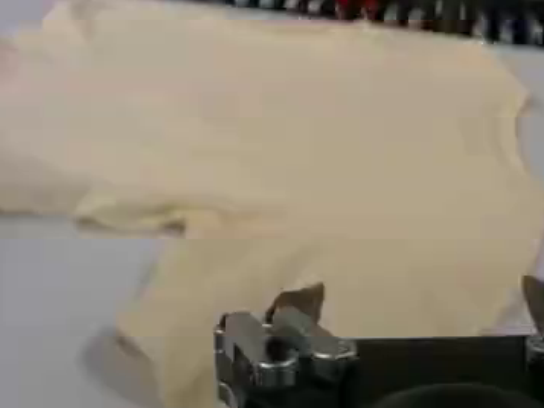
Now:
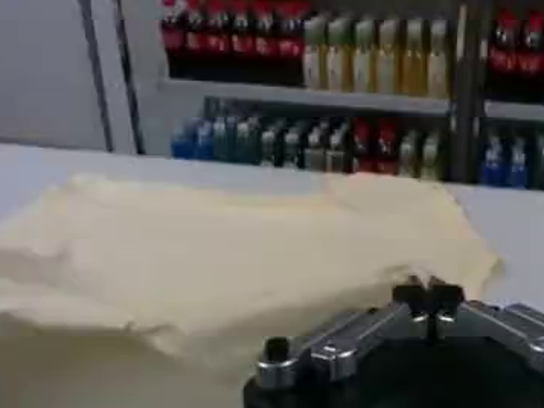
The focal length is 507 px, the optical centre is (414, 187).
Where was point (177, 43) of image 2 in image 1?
out of view
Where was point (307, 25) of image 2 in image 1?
out of view
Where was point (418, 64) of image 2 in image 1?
out of view
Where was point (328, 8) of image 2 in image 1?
out of view
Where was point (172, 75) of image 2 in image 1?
out of view
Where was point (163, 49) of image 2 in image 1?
out of view
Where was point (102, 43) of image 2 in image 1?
out of view
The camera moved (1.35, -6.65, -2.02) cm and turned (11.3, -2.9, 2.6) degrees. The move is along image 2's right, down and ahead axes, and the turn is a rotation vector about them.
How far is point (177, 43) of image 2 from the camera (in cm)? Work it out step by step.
Same point in image 1: out of view, so can't triangulate
Estimated depth ≈ 148.6 cm
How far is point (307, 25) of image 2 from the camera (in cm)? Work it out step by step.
Same point in image 1: out of view, so can't triangulate
Estimated depth ≈ 144.2 cm
